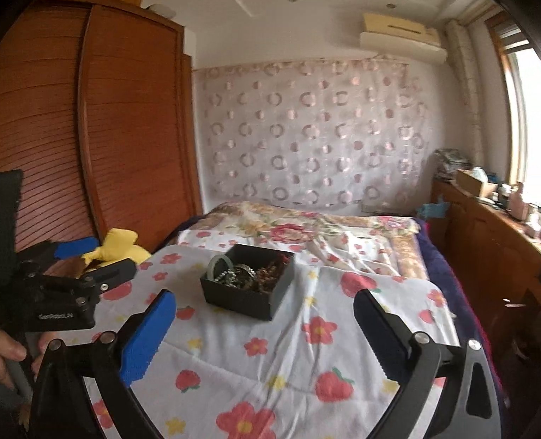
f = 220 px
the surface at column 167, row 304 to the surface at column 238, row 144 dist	2199 millimeters
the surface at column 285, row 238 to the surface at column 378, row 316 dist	1074 millimeters
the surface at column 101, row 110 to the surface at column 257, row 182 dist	1706 millimeters
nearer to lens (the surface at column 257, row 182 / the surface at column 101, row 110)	The surface at column 101, row 110
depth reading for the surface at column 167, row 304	97 millimeters
